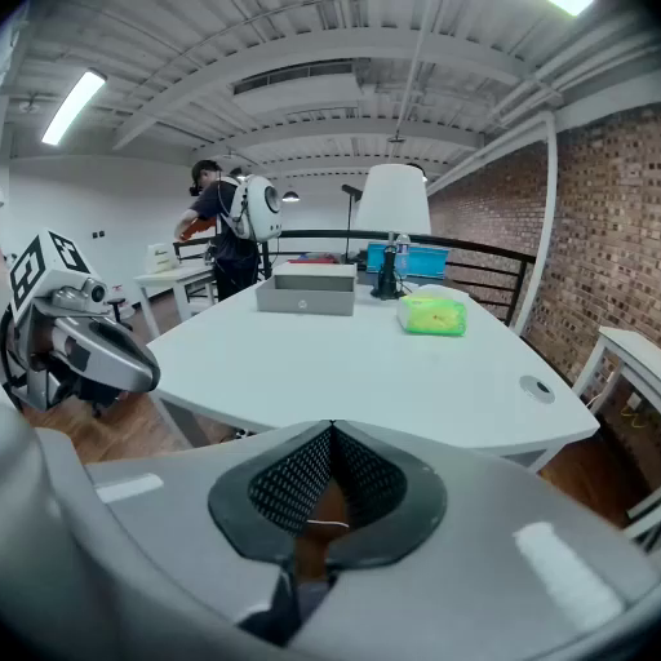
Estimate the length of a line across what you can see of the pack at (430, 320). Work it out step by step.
True size ≈ 7.8 cm
Edges: (430, 335), (432, 296)
Size in pixels = √((432 − 430)² + (335 − 296)²) = 39 px
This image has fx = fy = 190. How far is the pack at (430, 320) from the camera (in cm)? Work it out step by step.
Depth = focal length × true size ÷ size in pixels = 190 × 7.8 ÷ 39 = 38.0 cm
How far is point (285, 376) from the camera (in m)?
0.268
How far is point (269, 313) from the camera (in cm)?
47.3
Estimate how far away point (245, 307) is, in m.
0.504
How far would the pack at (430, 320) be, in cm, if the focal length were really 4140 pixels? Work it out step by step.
Depth = focal length × true size ÷ size in pixels = 4140 × 7.8 ÷ 39 = 828.0 cm
